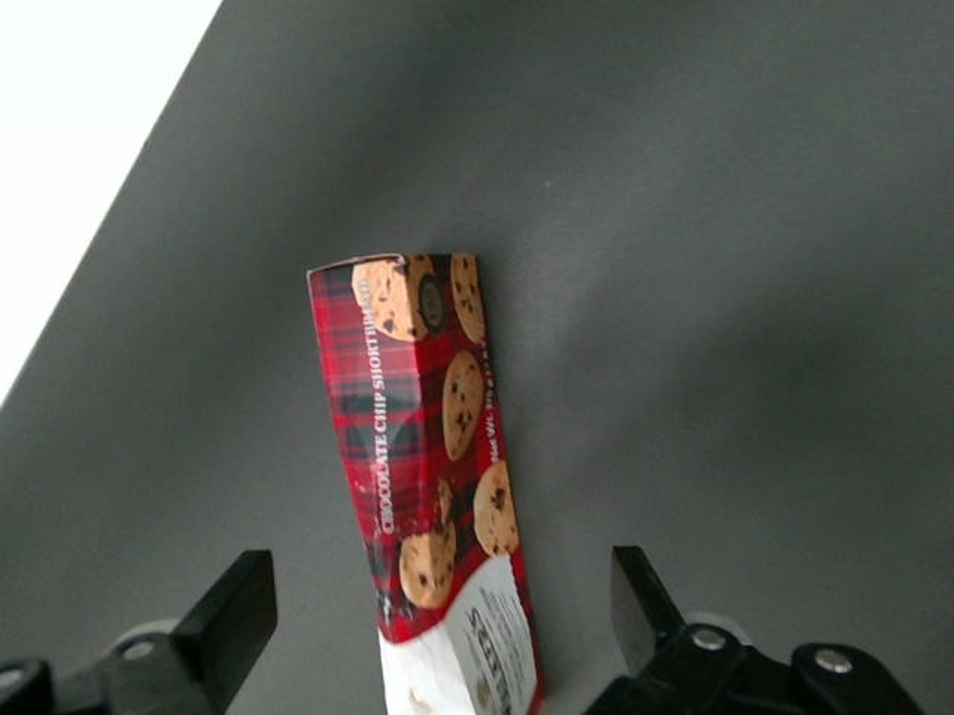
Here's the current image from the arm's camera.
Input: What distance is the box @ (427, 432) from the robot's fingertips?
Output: 67 millimetres.
